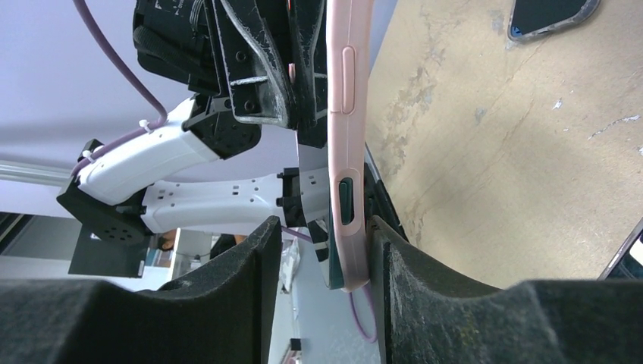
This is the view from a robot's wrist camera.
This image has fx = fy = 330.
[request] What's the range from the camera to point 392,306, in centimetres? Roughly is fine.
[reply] 9
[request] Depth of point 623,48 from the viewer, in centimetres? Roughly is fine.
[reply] 21
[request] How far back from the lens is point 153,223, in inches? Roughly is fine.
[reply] 18
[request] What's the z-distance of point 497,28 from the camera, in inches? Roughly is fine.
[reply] 13
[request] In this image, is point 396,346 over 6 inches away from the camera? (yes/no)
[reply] No
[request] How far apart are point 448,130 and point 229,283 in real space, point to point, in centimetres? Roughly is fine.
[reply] 35
